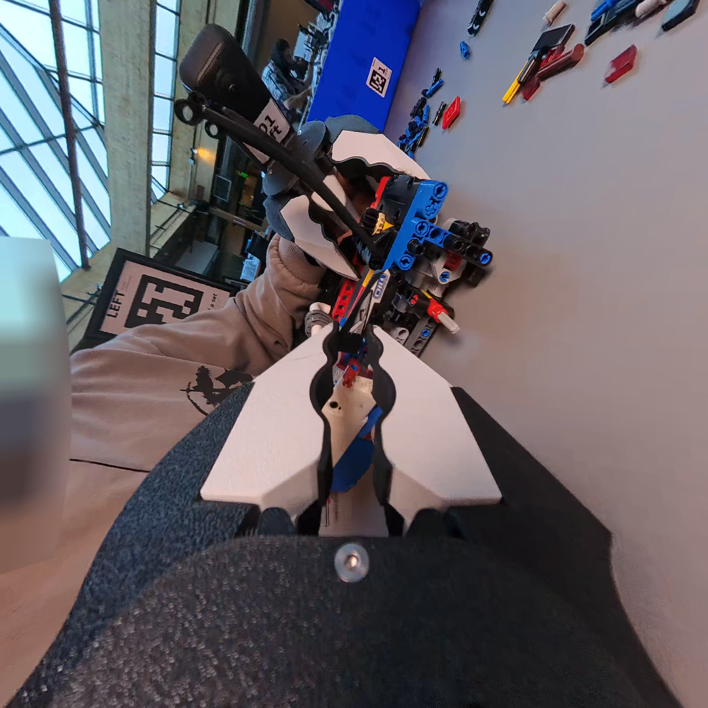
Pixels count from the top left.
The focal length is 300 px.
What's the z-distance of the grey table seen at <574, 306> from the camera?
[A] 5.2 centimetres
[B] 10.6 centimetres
B
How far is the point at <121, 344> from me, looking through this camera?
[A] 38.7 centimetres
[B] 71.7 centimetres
A
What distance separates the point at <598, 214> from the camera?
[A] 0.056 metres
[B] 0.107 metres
B
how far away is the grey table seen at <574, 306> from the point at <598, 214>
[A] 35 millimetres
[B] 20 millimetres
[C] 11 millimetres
A
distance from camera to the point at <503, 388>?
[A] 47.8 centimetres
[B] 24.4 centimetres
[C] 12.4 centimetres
C
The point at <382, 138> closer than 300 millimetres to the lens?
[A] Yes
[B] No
A
